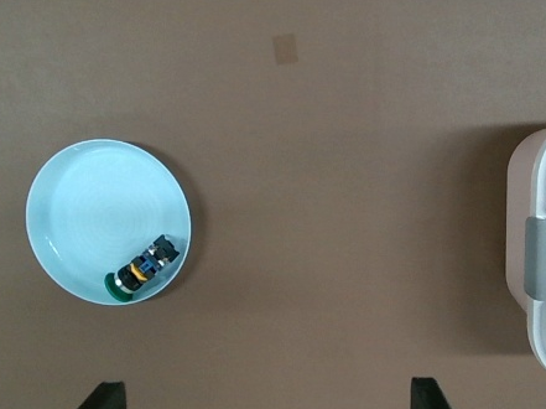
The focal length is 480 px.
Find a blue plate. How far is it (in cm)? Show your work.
Position in the image: (104, 197)
Edges: (26, 222), (190, 222)
Span in pixels = 190 - 26 = 164 px
Actual span ≈ 18.7 cm
Distance = focal length × actual span / span in pixels = 480 × 18.7 / 164 = 54.7 cm
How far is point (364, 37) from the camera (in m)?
0.489
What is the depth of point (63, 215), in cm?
54.4
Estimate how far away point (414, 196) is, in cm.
51.3
